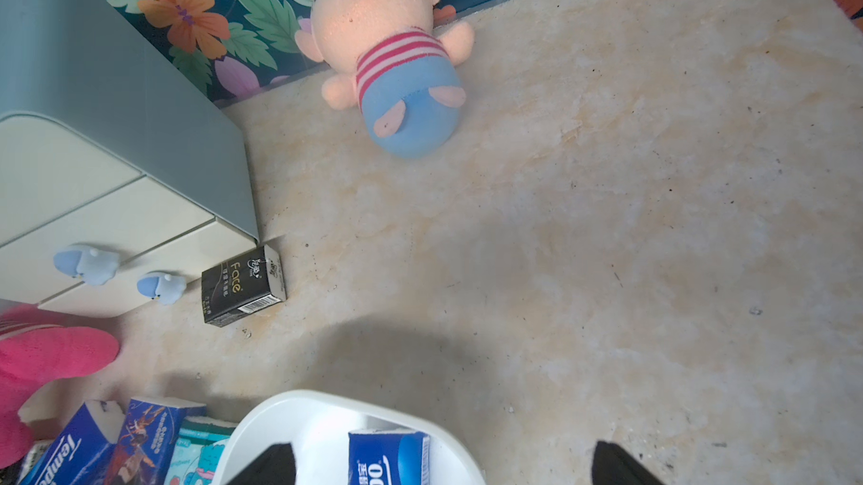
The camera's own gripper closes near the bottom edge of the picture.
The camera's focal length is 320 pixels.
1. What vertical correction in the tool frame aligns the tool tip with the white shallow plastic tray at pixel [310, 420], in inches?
3.7 inches down
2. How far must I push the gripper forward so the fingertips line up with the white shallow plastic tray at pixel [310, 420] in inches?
about 3.8 inches
